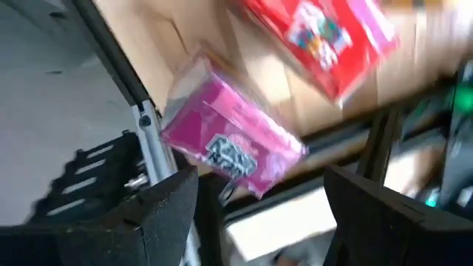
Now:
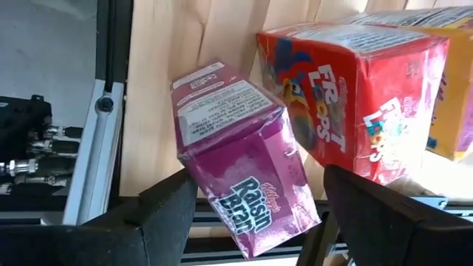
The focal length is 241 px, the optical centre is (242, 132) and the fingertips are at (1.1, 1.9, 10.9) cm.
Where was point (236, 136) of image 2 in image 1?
[191, 110]
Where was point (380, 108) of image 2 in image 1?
[293, 18]
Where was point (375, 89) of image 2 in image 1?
[279, 8]
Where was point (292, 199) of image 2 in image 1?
[264, 140]
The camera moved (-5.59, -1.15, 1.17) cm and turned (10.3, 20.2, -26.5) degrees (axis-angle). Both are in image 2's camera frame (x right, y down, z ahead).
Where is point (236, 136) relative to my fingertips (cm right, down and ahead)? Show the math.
In image 1: (191, 110)
Lens distortion: small
Corrected for the turn = (191, 110) rotated by (-10.3, -20.2, 26.5) degrees = (103, 108)
Disparity in x = 103 - 236 = -133 px
Pixels from centre = 103 - 242 = -139 px
Depth = (focal length * move right - pixels from centre * move ahead) / disparity = (241 * (-5.59) - (-139) * 1.17) / (-133) = (-1347.19 - (-162.63)) / (-133) = -1184.56 / (-133) = 8.9 cm
Right of the camera = (x - centre x) * depth / focal length = (236 - 242) * 8.9 / 241 = -0.2 cm
Down from the camera = (y - centre y) * depth / focal length = (136 - 132) * 8.9 / 241 = 0.1 cm
From the fingertips = (right, down, depth) - fingertips = (-0.2, 0.1, 8.9) - (1.1, 1.9, 10.9) = (-1.3, -1.8, -2.0) cm
Would the fingertips close on that exact spot? no
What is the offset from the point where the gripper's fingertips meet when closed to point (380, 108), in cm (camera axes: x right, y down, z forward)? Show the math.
In image 1: (293, 18)
Lens distortion: small
Corrected for the turn = (293, 18) rotated by (-10.3, -20.2, 26.5) degrees = (241, 82)
Disparity in x = 241 - 380 = -139 px
Pixels from centre = 241 - 242 = -1 px
Depth = (focal length * move right - pixels from centre * move ahead) / disparity = (241 * (-5.59) - (-1) * 1.17) / (-139) = (-1347.19 - (-1.17)) / (-139) = -1346.02 / (-139) = 9.7 cm
Right of the camera = (x - centre x) * depth / focal length = (380 - 242) * 9.7 / 241 = 5.6 cm
Down from the camera = (y - centre y) * depth / focal length = (108 - 132) * 9.7 / 241 = -1.0 cm
From the fingertips = (right, down, depth) - fingertips = (5.6, -1.0, 9.7) - (1.1, 1.9, 10.9) = (4.5, -2.9, -1.2) cm
Would the fingertips close on that exact spot? no
